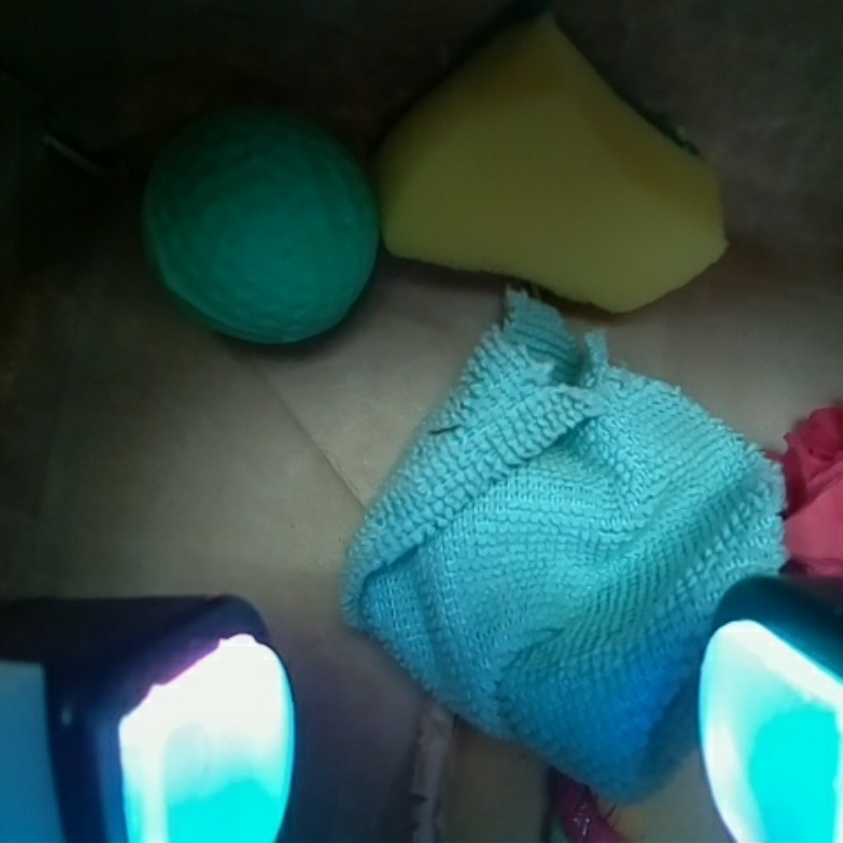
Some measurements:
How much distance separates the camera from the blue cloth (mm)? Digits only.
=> 99
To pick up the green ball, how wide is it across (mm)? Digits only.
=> 40
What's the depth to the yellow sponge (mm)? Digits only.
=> 104
